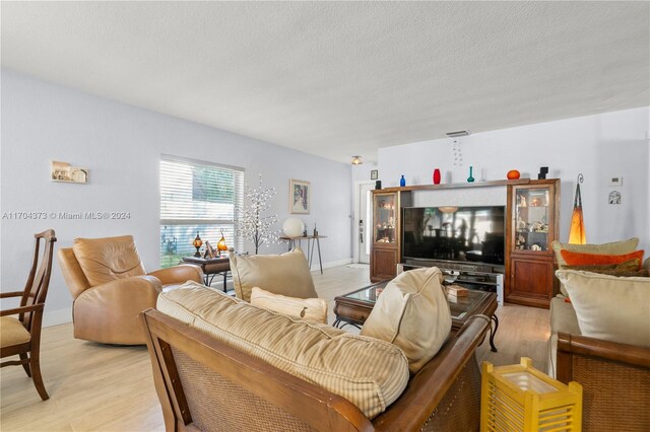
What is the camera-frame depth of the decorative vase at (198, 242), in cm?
411.7
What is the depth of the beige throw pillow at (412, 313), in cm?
92.5
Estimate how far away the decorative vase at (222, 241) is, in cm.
422.7
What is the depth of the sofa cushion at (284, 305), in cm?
119.7
